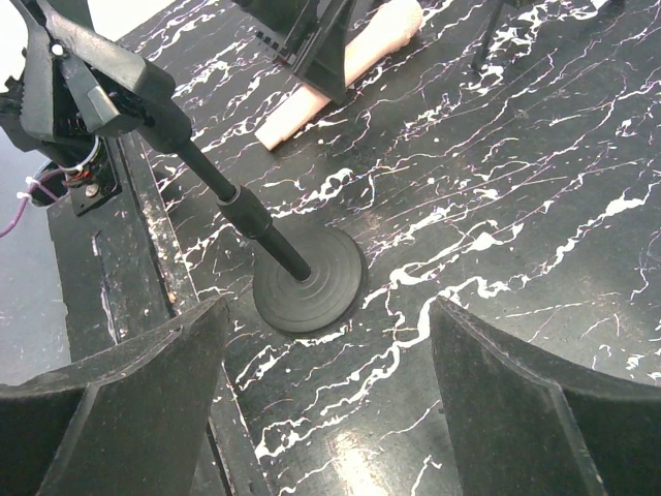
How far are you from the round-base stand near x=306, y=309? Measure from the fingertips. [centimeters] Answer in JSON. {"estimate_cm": 20.6}
